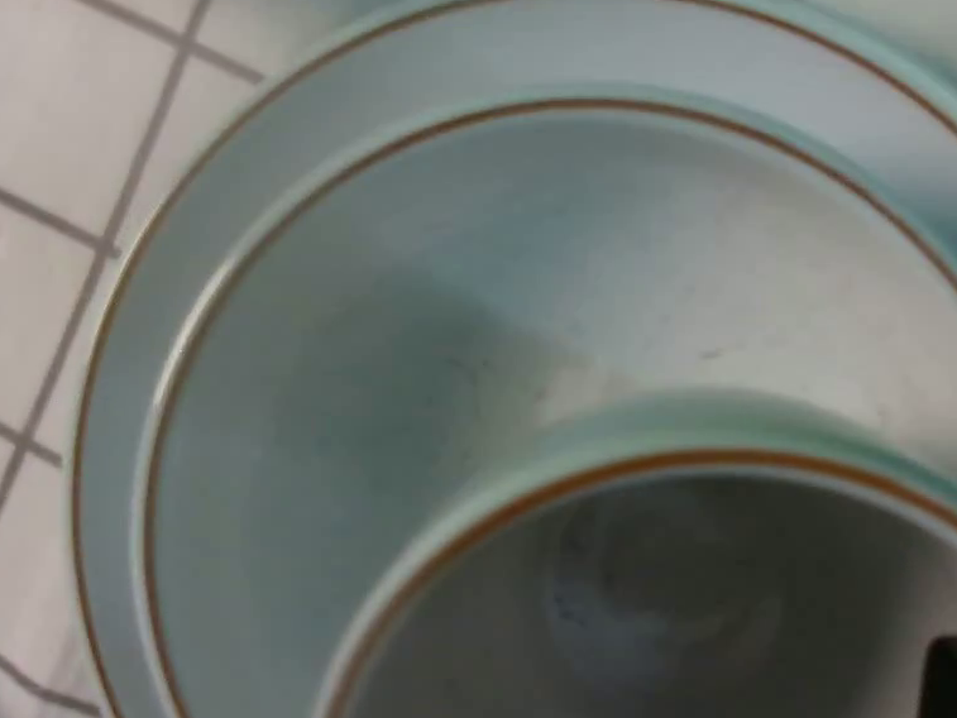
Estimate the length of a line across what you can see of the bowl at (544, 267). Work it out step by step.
Actual size ~ 15.2 cm
Edges: (137, 575), (941, 245)
Size in pixels = sqrt((941 - 137)**2 + (575 - 245)**2) = 869 px
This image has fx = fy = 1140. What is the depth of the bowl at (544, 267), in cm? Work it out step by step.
Depth = focal length * actual size / size in pixels = 1140 * 15.2 / 869 = 19.9 cm
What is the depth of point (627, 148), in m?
0.194
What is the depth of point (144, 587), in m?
0.206
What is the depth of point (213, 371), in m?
0.202
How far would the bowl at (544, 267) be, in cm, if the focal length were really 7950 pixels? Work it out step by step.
Depth = focal length * actual size / size in pixels = 7950 * 15.2 / 869 = 139.1 cm
